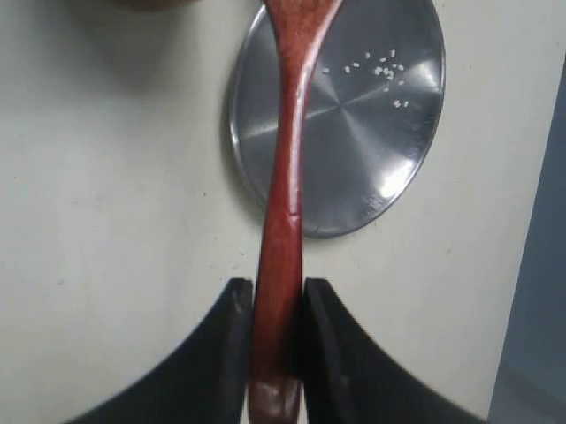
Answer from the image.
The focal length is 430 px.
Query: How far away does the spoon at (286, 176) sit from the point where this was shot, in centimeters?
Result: Approximately 11.9 centimeters.
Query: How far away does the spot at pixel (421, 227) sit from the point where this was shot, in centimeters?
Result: Approximately 44.2 centimeters.
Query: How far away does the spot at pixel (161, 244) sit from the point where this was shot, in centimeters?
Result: Approximately 27.5 centimeters.
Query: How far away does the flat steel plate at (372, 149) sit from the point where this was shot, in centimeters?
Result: Approximately 35.4 centimeters.
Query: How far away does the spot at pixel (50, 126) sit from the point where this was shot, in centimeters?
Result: Approximately 21.8 centimeters.
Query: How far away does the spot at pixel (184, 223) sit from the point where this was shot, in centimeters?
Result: Approximately 28.0 centimeters.
